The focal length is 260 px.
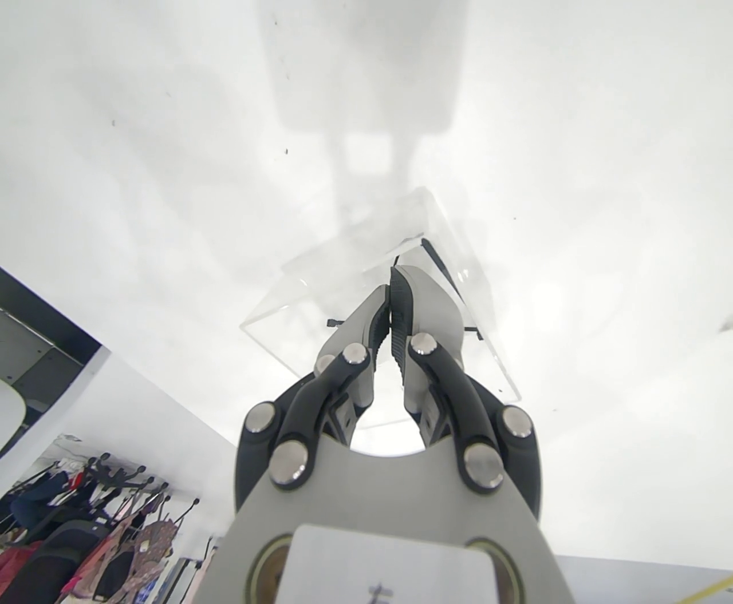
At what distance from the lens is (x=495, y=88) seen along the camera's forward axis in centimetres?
8.8

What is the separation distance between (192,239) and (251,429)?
0.380ft

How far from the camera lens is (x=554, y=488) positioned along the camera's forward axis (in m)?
0.261

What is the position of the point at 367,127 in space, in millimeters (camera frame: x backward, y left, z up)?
(-98, 8, 60)

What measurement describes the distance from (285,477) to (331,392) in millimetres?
23

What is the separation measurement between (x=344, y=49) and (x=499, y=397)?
0.215m

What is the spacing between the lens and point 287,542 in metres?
0.047

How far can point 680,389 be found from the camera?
16.1 cm

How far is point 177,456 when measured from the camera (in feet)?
6.787

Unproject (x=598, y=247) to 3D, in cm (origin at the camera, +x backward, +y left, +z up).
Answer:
(-11.6, -9.5, 1.6)

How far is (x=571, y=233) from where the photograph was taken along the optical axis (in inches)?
4.46

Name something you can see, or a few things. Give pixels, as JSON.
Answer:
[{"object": "clear stand", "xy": [286, 304]}, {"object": "black zip tie", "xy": [442, 265]}]

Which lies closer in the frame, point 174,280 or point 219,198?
point 219,198

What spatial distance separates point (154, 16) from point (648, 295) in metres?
0.233

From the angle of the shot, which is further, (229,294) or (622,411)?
(622,411)

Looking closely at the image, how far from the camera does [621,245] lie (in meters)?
0.114

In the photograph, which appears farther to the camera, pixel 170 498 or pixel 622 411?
pixel 170 498

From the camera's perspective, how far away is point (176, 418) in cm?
168.6
